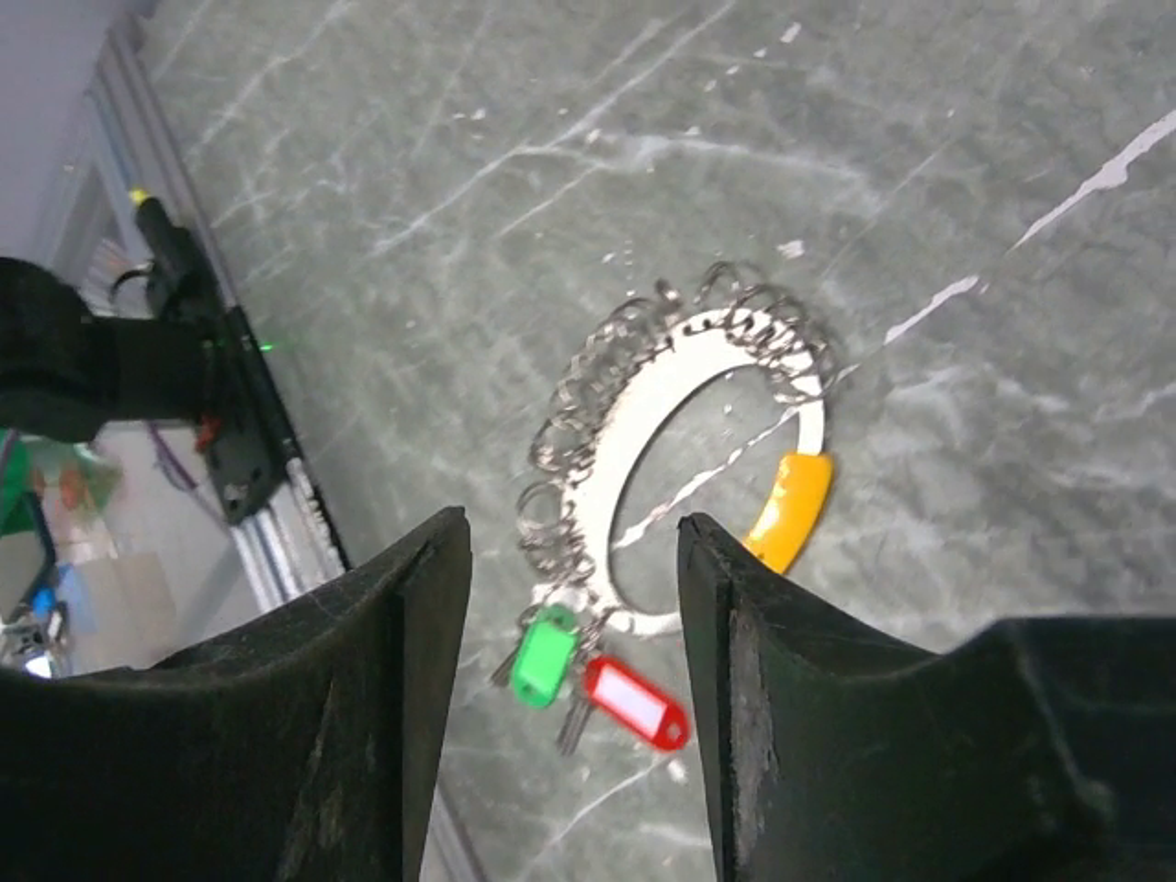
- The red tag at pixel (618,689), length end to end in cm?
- 4.8cm
